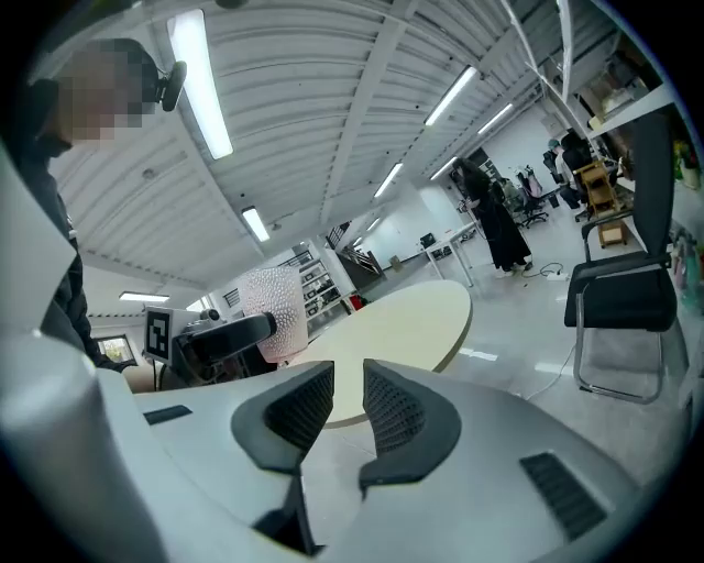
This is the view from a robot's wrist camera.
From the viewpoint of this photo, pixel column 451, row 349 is 33.7 cm away.
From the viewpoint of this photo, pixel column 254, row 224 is 250.7 cm away.
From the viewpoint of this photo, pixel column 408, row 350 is 44.3 cm away.
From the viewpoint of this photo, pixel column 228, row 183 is 178.7 cm away.
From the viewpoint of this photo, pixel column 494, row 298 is 148.0 cm away.
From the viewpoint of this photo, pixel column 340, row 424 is 30.6 cm away.
